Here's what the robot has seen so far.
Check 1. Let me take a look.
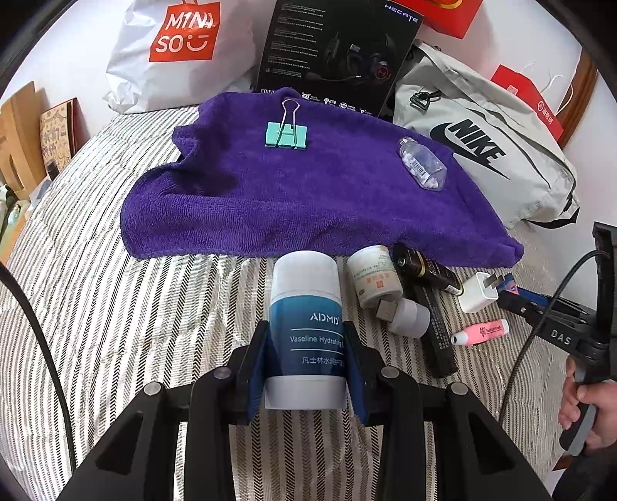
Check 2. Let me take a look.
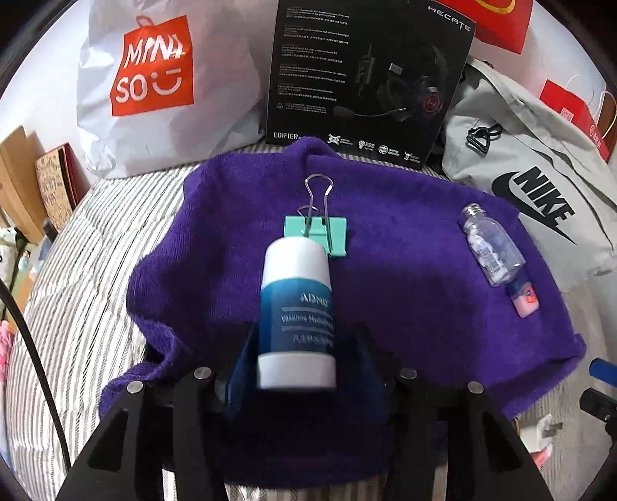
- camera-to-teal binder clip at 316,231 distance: 154 mm
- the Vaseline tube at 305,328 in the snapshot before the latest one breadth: 32 mm
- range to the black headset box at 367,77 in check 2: 183 mm
